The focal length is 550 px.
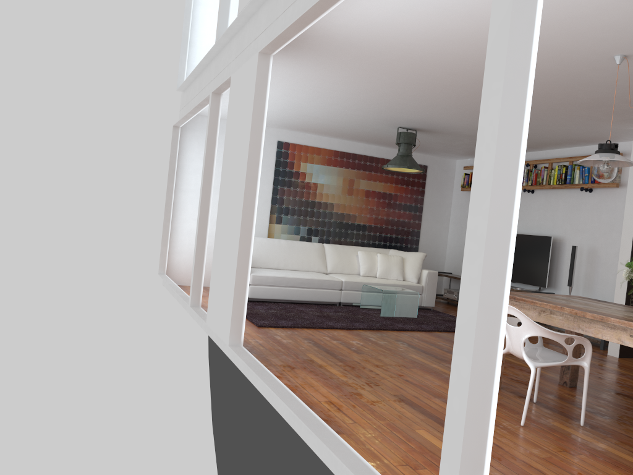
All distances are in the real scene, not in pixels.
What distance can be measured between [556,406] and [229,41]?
4203 mm

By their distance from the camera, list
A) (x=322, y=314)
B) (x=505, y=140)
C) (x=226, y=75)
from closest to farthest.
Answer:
1. (x=505, y=140)
2. (x=226, y=75)
3. (x=322, y=314)

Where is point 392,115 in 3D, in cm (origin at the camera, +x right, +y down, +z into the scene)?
(93, -148, 667)

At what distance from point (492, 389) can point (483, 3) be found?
2.54 m

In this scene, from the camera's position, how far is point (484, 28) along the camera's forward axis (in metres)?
3.65

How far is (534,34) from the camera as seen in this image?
1.53 meters

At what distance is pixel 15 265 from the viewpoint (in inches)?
301

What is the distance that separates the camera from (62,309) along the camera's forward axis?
797cm

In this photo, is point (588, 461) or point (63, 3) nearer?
point (588, 461)

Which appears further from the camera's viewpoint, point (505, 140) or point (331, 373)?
point (331, 373)

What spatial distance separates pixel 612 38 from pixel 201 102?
12.8 feet

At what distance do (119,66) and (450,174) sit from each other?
582cm

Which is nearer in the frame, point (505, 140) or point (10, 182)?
point (505, 140)

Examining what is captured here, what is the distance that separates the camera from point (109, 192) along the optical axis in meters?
8.80

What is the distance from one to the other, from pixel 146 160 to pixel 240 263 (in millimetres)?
5974

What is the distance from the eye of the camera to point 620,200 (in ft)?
22.1

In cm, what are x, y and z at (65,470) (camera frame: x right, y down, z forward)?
(-313, 291, 685)

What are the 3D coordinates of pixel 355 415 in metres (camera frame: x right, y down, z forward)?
(0.23, 1.05, 3.23)

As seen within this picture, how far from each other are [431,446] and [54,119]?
7.47 meters

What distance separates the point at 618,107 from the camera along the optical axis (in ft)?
17.2

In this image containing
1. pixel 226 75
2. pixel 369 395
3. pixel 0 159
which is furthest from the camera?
pixel 0 159

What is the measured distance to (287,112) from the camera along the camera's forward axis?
7.12 meters

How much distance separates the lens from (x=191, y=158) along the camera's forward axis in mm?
7996
